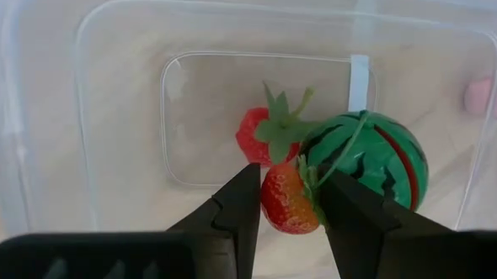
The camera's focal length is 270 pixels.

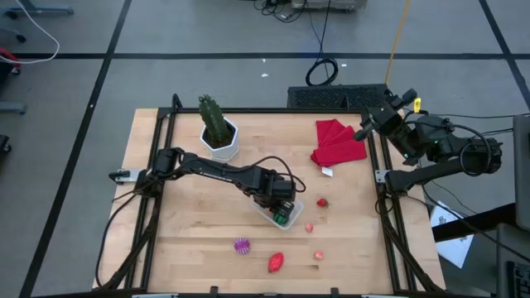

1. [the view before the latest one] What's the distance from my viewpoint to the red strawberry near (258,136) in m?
0.14 meters
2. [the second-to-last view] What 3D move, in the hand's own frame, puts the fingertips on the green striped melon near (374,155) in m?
Right 0.03 meters, up 0.01 meters, forward 0.01 meters
